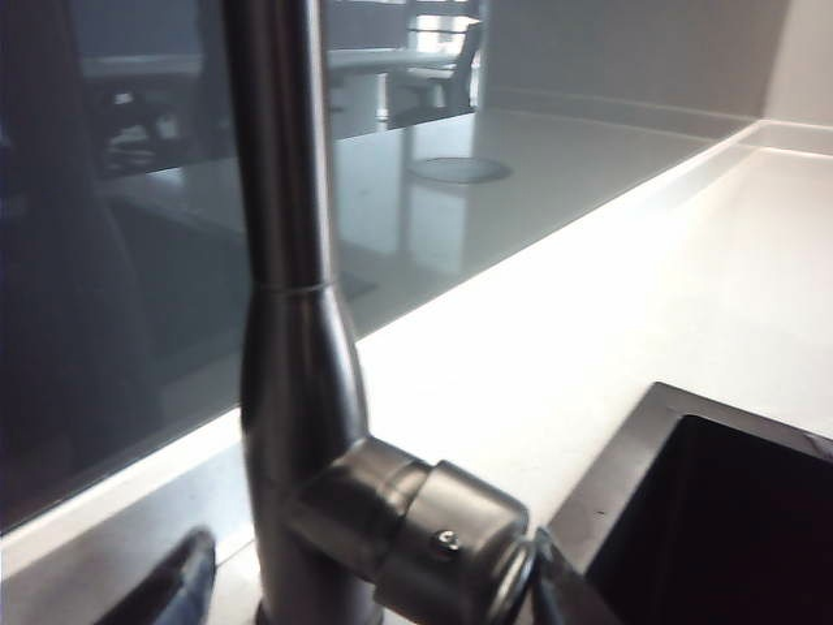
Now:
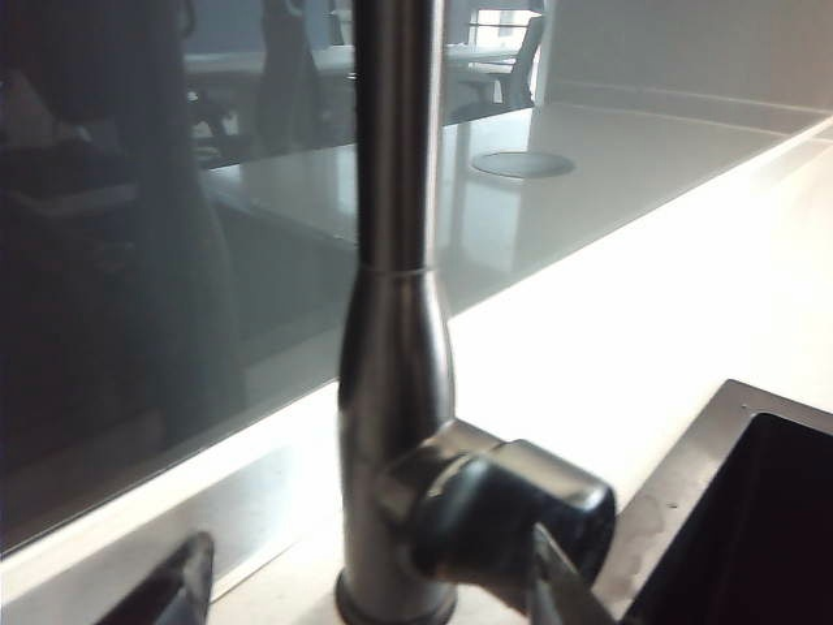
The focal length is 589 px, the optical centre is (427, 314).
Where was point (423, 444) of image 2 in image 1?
[333, 465]
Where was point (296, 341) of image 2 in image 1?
[211, 359]
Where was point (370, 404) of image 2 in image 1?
[274, 426]
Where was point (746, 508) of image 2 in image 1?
[676, 507]
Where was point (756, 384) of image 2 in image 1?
[682, 386]
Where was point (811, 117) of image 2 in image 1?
[737, 124]
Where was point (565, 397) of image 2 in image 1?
[498, 405]
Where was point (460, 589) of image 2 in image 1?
[383, 608]
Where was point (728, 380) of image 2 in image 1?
[655, 383]
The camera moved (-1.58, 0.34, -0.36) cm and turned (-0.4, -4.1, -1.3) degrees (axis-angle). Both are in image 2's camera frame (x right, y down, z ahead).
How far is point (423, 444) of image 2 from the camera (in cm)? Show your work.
In image 1: (333, 465)
Lens distortion: small
Corrected for the turn = (333, 465) rotated by (0.4, 4.1, 1.3) degrees = (373, 458)
Parallax in x = 373 − 423 = -50 px
Pixels from centre = 373 − 427 = -54 px
Depth = (focal length × move right − pixels from centre × move ahead) / parallax = (589 × (-1.58) − (-54) × (-0.36)) / (-50) = (-930.62 − 19.44) / (-50) = -950.06 / (-50) = 19.0 cm
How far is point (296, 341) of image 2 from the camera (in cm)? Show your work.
In image 1: (211, 359)
Lens distortion: small
Corrected for the turn = (211, 359) rotated by (0.4, 4.1, 1.3) degrees = (257, 350)
Parallax in x = 257 − 296 = -39 px
Pixels from centre = 257 − 427 = -170 px
Depth = (focal length × move right − pixels from centre × move ahead) / parallax = (589 × (-1.58) − (-170) × (-0.36)) / (-39) = (-930.62 − 61.2) / (-39) = -991.82 / (-39) = 25.4 cm
